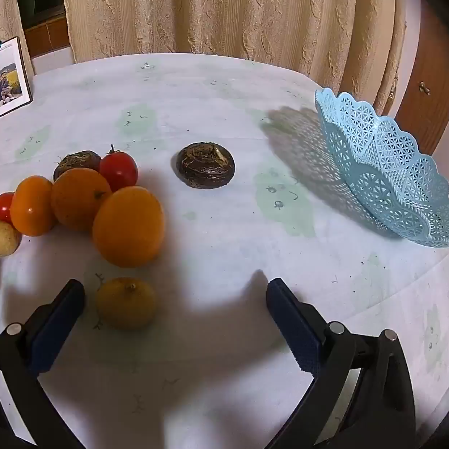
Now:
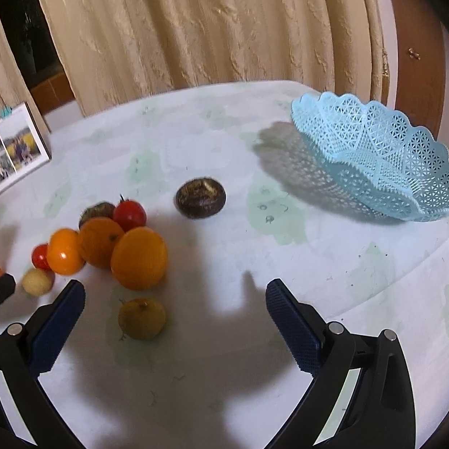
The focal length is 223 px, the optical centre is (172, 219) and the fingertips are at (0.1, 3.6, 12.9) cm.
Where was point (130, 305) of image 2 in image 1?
[114, 286]
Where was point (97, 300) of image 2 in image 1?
[68, 271]
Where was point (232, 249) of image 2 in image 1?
[237, 231]
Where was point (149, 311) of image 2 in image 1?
[137, 296]
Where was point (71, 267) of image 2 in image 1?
[38, 225]
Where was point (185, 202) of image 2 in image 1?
[190, 166]
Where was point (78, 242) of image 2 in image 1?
[52, 195]
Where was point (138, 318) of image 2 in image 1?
[122, 304]
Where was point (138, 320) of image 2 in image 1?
[122, 305]
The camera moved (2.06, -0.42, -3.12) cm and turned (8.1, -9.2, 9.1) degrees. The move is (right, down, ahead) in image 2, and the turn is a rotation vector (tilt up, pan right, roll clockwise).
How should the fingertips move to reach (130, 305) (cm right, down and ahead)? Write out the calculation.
Same point in image 1: (114, 286)
Lens distortion: small
Corrected for the turn = (114, 286) rotated by (-8.1, 9.2, -9.1) degrees = (163, 326)
Parallax in x = 163 − 130 = 33 px
Pixels from centre = 163 − 172 = -9 px
Depth = (focal length × move right − pixels from centre × move ahead) ÷ parallax = (223 × 2.06 − (-9) × (-3.12)) ÷ 33 = (459.38 − 28.08) ÷ 33 = 431.3 ÷ 33 = 13.1 cm
Right of the camera ≈ -2.7 cm
Down from the camera ≈ 5.4 cm
From the fingertips = (right, down, depth) − fingertips = (-2.7, 5.4, 13.1) − (0.1, 3.6, 12.9) = (-2.8, 1.8, 0.2) cm
Between the fingers? maybe
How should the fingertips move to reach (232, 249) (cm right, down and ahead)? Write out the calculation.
Same point in image 1: (237, 231)
Lens distortion: small
Corrected for the turn = (237, 231) rotated by (-8.1, 9.2, -9.1) degrees = (283, 250)
Parallax in x = 283 − 232 = 51 px
Pixels from centre = 283 − 172 = 111 px
Depth = (focal length × move right − pixels from centre × move ahead) ÷ parallax = (223 × 2.06 − 111 × (-3.12)) ÷ 51 = (459.38 − (-346.32)) ÷ 51 = 805.7 ÷ 51 = 15.8 cm
Right of the camera = (x − centre x) × depth ÷ focal length = (232 − 172) × 15.8 ÷ 223 = 4.3 cm
Down from the camera = (y − centre y) × depth ÷ focal length = (249 − 219) × 15.8 ÷ 223 = 2.1 cm
From the fingertips = (right, down, depth) − fingertips = (4.3, 2.1, 15.8) − (0.1, 3.6, 12.9) = (4.2, -1.5, 2.9) cm
Between the fingers? no
